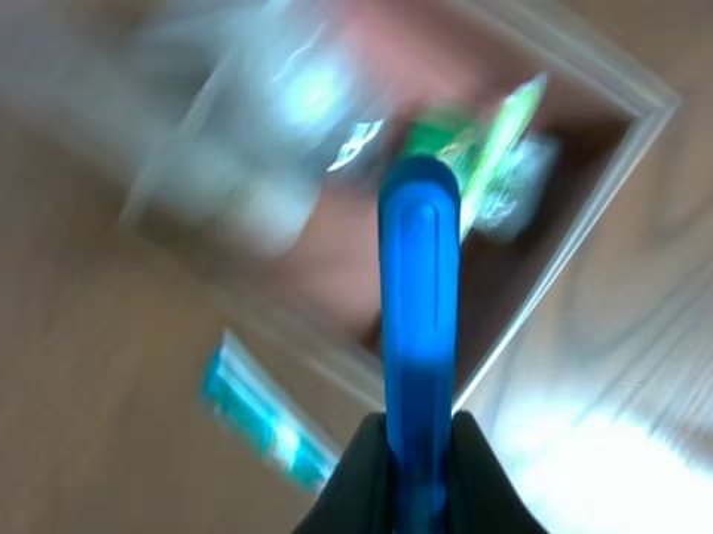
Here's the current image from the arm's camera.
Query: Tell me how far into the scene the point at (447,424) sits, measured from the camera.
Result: 2.9 in, roughly.
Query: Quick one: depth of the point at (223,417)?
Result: Depth: 12.9 in.
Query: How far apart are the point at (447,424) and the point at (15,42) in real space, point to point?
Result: They're about 16.4 in apart.
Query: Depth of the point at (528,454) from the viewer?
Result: Around 12.1 in.
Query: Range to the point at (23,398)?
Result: Close to 13.4 in.
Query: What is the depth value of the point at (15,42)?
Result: It's 14.1 in away.
